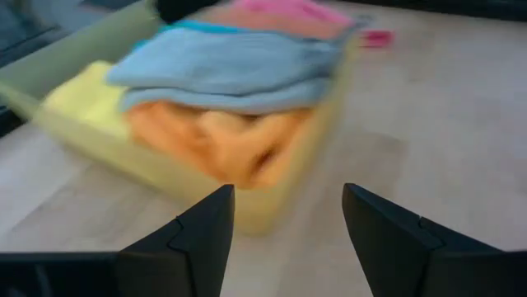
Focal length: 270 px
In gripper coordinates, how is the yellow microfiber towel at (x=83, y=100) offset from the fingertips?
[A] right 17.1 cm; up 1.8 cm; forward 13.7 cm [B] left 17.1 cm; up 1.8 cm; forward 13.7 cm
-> B
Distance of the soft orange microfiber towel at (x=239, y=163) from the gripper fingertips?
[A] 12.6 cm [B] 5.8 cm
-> B
